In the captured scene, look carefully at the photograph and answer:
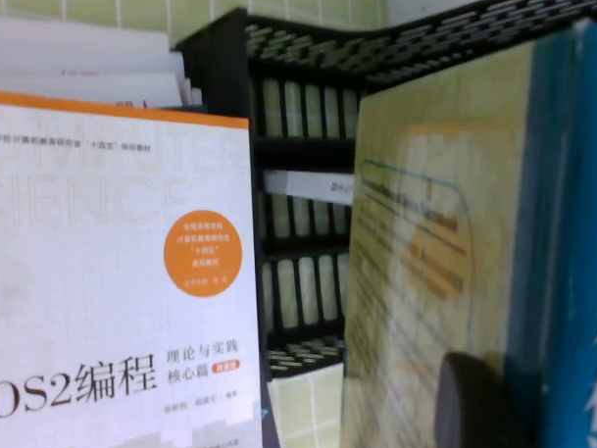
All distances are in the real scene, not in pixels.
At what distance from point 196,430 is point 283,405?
197 mm

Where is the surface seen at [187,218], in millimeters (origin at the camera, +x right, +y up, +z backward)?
(-65, 3, -347)

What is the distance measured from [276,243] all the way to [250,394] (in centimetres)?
18.3

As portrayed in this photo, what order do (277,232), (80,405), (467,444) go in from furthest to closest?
1. (277,232)
2. (80,405)
3. (467,444)

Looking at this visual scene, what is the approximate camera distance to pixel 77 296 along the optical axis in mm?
302

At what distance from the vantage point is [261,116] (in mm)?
511

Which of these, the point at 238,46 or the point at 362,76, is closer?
the point at 238,46

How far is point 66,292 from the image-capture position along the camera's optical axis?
0.30 m

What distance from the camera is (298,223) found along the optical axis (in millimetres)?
544

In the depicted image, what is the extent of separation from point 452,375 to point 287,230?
43.5 cm

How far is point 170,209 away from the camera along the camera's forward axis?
340 millimetres

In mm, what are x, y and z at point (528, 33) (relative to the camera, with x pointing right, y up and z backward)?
(187, 154, -488)

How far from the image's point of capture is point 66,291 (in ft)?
0.98

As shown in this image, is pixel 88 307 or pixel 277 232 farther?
pixel 277 232

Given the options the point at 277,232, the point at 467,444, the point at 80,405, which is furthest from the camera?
the point at 277,232

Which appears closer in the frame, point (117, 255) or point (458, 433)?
point (458, 433)

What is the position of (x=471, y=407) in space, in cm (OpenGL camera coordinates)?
(2.6, -2.8, -9.1)

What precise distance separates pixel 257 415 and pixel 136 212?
0.15 metres

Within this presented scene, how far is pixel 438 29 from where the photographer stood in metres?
0.47

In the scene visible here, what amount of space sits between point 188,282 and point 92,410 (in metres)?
0.08

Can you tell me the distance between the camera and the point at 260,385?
37.3 cm

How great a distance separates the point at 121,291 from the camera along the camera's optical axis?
317 millimetres

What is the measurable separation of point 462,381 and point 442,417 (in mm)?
13
